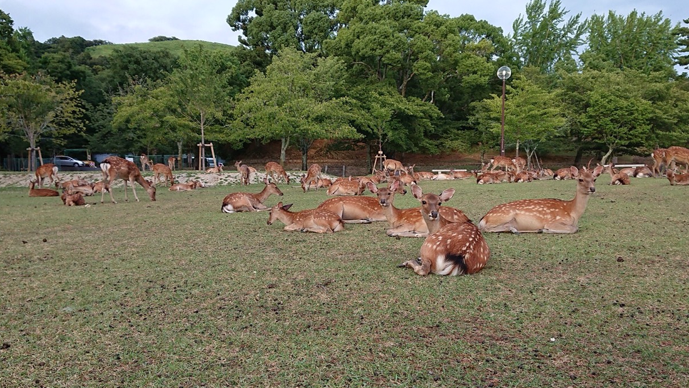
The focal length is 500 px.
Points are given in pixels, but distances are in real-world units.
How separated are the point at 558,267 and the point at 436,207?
56.2 inches

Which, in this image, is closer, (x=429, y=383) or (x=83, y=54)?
(x=429, y=383)

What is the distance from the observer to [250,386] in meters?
2.35

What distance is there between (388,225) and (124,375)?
5276 millimetres

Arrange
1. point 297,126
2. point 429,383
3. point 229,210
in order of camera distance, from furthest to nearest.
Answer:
point 297,126
point 229,210
point 429,383

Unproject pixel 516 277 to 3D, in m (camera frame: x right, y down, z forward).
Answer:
(1.47, 0.71, 4.19)

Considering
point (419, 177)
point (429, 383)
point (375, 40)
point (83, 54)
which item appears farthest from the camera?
point (83, 54)

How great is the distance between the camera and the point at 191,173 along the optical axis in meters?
23.5

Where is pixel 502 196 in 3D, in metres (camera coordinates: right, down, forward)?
(3.69, 0.07, 11.48)

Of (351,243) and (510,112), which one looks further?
(510,112)

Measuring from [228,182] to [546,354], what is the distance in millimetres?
19745

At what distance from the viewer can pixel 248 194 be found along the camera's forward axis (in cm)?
1006

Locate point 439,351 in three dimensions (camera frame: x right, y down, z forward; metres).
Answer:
(0.53, 0.87, 2.70)

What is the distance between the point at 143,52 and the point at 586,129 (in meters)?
37.3

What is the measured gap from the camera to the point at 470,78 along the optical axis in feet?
111

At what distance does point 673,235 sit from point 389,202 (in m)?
3.42

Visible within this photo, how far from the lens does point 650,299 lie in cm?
350

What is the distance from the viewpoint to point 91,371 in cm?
256

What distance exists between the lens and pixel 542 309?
3.34 meters

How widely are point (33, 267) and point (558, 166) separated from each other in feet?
123

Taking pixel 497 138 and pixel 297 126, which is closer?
pixel 297 126

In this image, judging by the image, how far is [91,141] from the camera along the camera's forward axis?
135ft

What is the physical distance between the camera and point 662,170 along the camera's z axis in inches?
660
